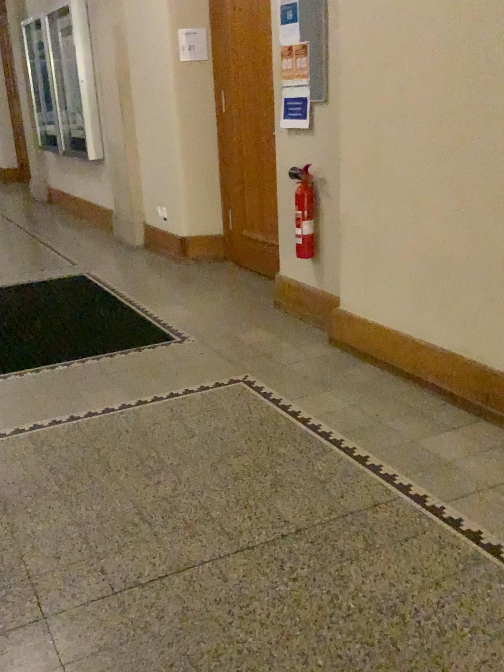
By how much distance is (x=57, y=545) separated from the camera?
230 cm

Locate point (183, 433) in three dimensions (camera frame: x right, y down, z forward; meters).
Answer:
(-0.28, 0.40, 3.04)

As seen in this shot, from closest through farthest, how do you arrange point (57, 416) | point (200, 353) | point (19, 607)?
1. point (19, 607)
2. point (57, 416)
3. point (200, 353)

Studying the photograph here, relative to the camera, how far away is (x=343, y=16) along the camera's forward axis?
11.3 ft

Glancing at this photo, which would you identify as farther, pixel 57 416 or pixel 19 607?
pixel 57 416

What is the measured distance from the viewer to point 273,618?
195cm

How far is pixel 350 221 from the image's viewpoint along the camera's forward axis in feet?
12.2

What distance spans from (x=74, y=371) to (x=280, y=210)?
165 cm

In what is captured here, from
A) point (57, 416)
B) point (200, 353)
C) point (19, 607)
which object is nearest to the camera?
point (19, 607)

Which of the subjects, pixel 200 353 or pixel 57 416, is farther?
pixel 200 353

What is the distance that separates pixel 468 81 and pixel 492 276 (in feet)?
2.42

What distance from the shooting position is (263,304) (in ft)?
15.7

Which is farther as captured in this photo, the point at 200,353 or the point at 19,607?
the point at 200,353

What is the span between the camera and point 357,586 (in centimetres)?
205

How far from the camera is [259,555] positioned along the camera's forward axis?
2218mm

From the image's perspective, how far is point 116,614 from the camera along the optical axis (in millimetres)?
1978

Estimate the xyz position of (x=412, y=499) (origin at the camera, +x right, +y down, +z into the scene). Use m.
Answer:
(0.54, 0.55, 2.47)

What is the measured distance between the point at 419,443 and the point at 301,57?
7.39 ft

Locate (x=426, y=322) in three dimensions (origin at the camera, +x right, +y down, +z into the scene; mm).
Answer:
(779, -61, 3332)

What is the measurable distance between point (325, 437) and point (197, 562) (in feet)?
3.07

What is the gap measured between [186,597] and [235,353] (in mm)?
2029

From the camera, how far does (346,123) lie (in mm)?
3570

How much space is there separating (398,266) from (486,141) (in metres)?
0.78
